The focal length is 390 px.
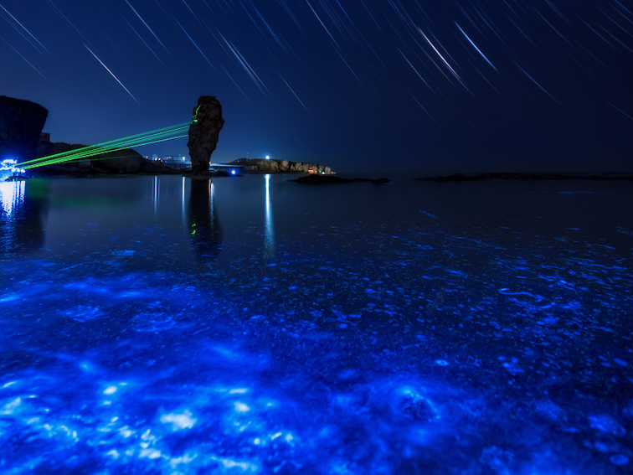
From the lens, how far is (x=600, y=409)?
1702 mm

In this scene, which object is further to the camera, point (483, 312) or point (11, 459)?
point (483, 312)

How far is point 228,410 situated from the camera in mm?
1623

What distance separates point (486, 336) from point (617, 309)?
1.29 meters

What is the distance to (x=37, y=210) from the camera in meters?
8.83

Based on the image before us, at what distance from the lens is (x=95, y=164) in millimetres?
65708

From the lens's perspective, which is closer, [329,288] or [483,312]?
[483,312]

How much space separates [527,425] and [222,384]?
130cm

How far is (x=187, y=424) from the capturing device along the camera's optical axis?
153 centimetres

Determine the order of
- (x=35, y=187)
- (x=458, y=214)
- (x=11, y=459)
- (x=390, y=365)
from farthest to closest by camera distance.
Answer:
1. (x=35, y=187)
2. (x=458, y=214)
3. (x=390, y=365)
4. (x=11, y=459)

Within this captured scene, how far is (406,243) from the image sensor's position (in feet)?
18.4

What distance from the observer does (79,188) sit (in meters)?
21.4

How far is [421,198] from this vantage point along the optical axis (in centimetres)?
1532

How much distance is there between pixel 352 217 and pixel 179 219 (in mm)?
3707

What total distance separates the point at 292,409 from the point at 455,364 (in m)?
0.92

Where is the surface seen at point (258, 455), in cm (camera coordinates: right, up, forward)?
(-21, -77, 137)

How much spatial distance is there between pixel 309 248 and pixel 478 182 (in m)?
38.2

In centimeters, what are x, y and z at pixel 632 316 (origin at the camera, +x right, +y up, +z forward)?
(222, -56, 282)

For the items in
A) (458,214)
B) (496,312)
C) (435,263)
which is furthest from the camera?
(458,214)

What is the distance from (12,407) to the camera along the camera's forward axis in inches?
63.0

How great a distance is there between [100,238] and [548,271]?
5.67 m

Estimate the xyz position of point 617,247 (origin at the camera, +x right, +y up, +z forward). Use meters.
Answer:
(4.04, -0.14, 5.37)
